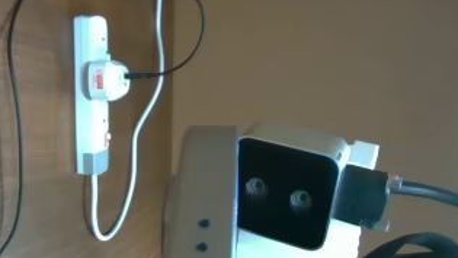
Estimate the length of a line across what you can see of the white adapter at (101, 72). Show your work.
Actual size ≈ 19.9 cm
Edge pixels: (101, 16), (101, 172)
Size in pixels = 172 - 16 = 156 px
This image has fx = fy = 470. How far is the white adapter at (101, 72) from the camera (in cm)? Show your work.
Depth = focal length · actual size / size in pixels = 470 · 19.9 / 156 = 60.0 cm
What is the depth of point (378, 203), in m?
0.175
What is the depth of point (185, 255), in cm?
8.2
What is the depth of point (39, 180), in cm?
52.8
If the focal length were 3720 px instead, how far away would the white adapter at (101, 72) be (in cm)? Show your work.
Depth = focal length · actual size / size in pixels = 3720 · 19.9 / 156 = 474.5 cm
